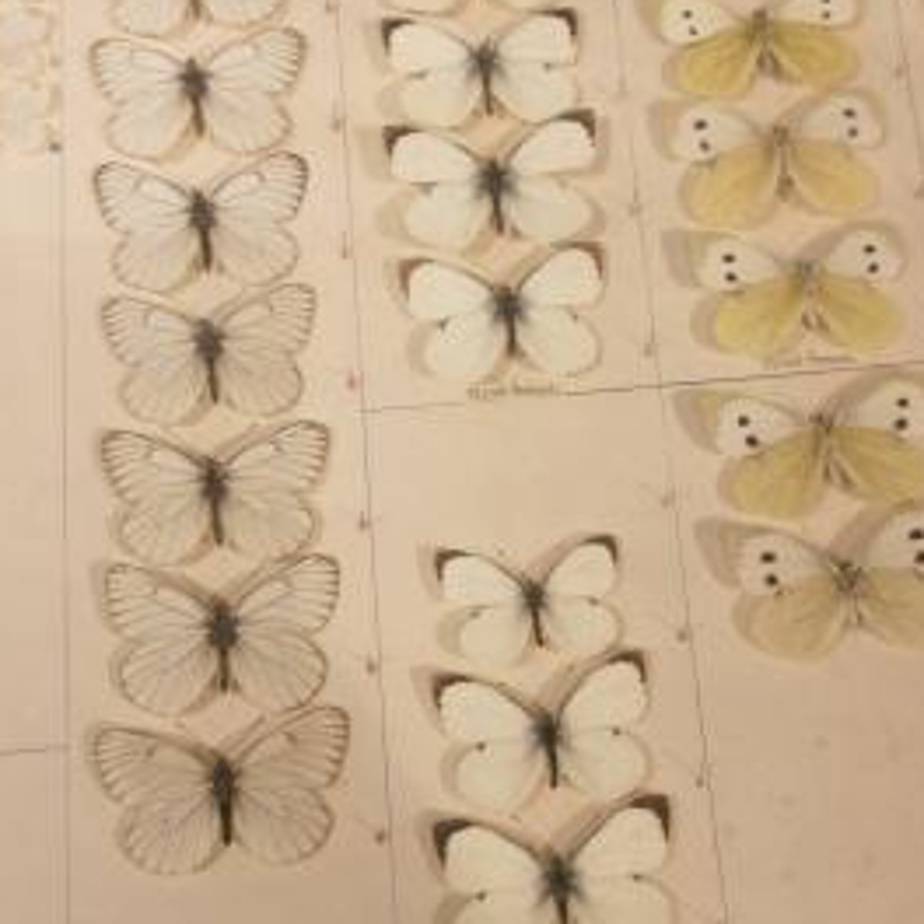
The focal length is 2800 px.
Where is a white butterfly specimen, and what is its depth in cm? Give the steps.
Location: (222, 792)
Edges: (113, 799), (337, 775)
Apparent size = √((337 - 113)² + (799 - 775)²) = 225 px
Physical size ≈ 6.0 cm
Distance from the camera = focal length × physical size / apparent size = 2800 × 6.0 / 225 = 74.7 cm
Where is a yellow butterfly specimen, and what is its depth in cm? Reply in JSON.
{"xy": [827, 449], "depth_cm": 77.7}
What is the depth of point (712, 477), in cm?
77.8
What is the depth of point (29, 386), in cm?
79.2
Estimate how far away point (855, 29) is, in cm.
82.8
